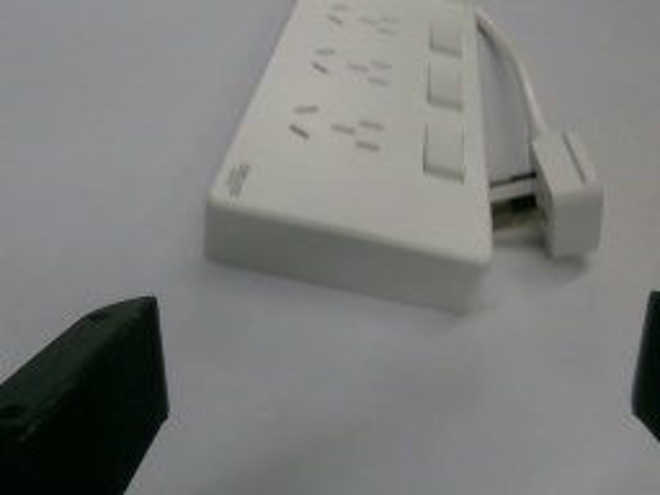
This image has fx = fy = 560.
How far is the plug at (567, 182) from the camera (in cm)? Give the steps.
Physical span ≈ 4.1 cm
Endpoints: (561, 135), (576, 252)
Span in pixels = √((576 − 561)² + (252 − 135)²) = 118 px
Distance = focal length × physical span ÷ span in pixels = 560 × 4.1 ÷ 118 = 19.5 cm
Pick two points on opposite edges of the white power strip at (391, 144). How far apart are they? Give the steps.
Physical span ≈ 8.8 cm
Endpoints: (233, 144), (483, 144)
Span in pixels = 483 − 233 = 250 px
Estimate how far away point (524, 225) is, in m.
0.208
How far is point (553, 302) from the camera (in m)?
0.191
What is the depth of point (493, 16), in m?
0.342
